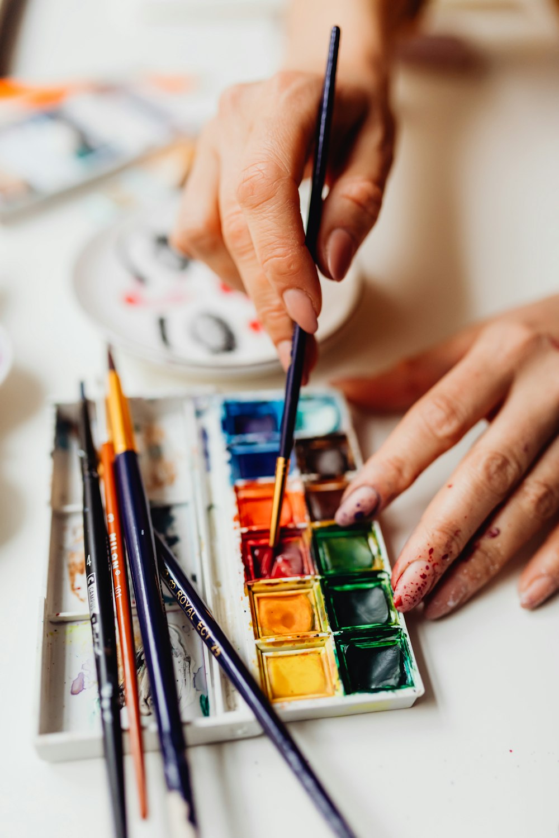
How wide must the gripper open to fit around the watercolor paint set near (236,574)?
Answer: roughly 0.114m
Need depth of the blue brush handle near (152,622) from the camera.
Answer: roughly 0.281m
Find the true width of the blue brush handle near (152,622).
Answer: roughly 0.007m
